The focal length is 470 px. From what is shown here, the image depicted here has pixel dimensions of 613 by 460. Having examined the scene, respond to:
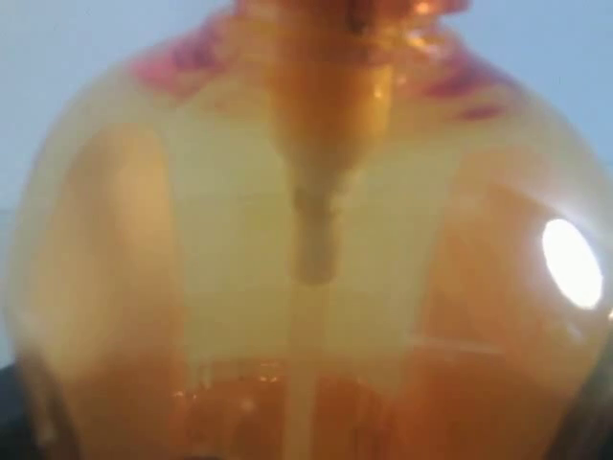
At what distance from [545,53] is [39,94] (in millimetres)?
455

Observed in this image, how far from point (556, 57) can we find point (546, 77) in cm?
1.9

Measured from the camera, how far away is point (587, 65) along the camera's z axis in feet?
1.496

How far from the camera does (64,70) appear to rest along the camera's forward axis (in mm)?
398

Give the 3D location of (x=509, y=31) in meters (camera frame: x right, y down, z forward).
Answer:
(0.184, -0.160, 0.428)

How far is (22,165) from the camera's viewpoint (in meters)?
0.441

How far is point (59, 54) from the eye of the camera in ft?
1.280

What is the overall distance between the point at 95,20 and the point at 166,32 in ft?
0.178

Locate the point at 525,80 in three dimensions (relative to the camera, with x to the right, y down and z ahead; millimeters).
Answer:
(212, -123, 457)

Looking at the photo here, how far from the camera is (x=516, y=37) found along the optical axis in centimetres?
43.3

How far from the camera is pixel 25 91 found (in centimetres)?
40.3

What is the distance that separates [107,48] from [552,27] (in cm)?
39.0

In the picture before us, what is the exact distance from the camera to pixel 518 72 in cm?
45.2

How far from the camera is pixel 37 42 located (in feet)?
1.256

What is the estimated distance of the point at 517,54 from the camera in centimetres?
44.2

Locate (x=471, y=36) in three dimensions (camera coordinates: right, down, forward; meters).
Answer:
(0.150, -0.155, 0.428)
